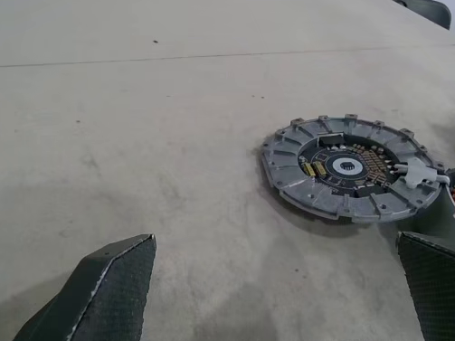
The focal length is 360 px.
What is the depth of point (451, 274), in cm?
7.5
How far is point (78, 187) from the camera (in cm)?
13.2
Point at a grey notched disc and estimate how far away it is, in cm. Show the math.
Pixel: (335, 167)
Opposite edges: (265, 168), (442, 168)
Apparent size = 442 - 265 = 177 px
Physical size ~ 7.8 cm
Depth = focal length * physical size / apparent size = 360 * 7.8 / 177 = 15.9 cm
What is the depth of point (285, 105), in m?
0.214
